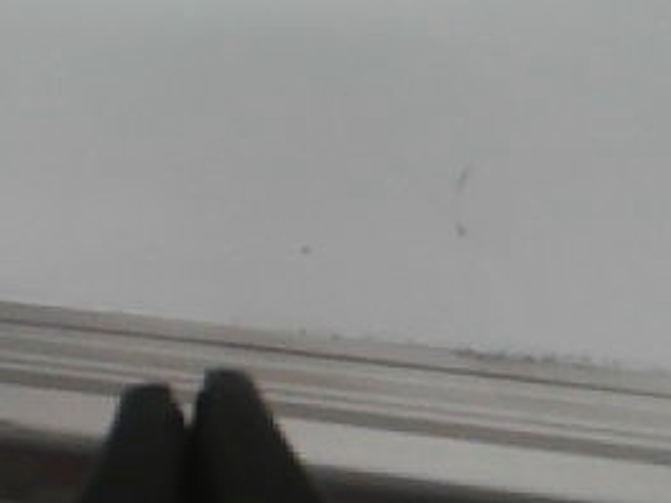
In this photo, of the point at <248, 486> and the point at <266, 95>, the one closer to the camera is the point at <248, 486>.
The point at <399, 24> is at a depth of 22 cm.
From the camera's viewpoint, the farther of the point at <93, 496> and the point at <248, 151> is the point at <248, 151>.
Measured from the camera, the point at <82, 228> is 23 cm away.
